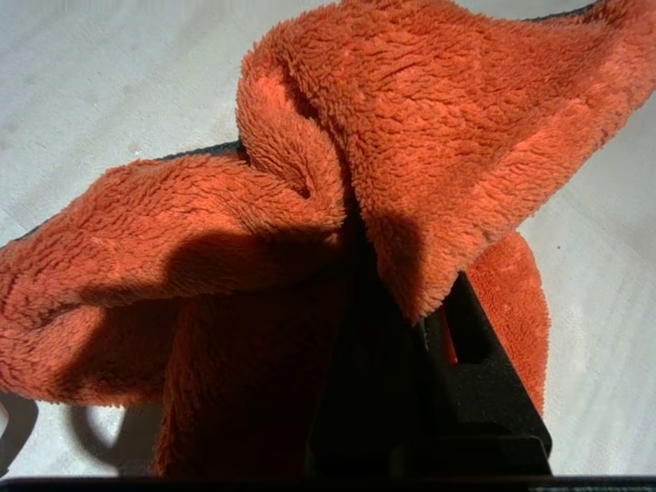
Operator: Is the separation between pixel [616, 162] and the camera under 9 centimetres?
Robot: no
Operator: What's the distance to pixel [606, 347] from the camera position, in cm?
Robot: 16.2 centimetres
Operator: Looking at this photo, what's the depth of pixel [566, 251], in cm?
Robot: 16.9 centimetres
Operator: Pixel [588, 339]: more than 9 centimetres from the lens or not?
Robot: yes
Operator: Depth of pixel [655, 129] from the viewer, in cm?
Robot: 18.7 centimetres
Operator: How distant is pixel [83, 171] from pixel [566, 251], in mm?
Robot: 180 millimetres
